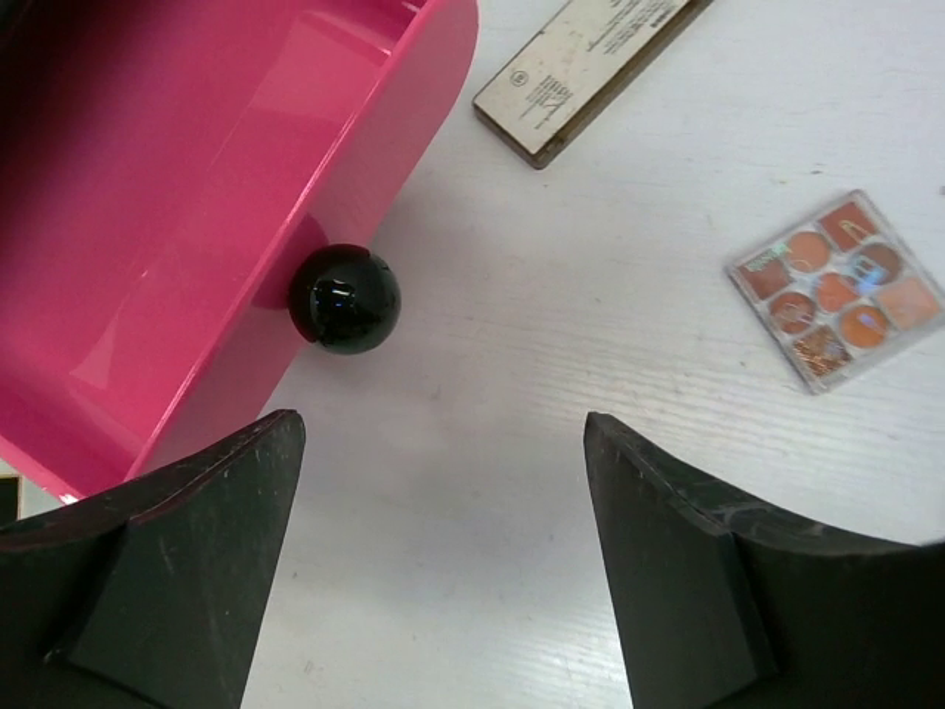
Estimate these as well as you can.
From the fingertips, the distance to the flat label-printed case at [591, 67] comes to 9 inches.
The side of the gripper that the round black knob at [343, 299] is on is the left.
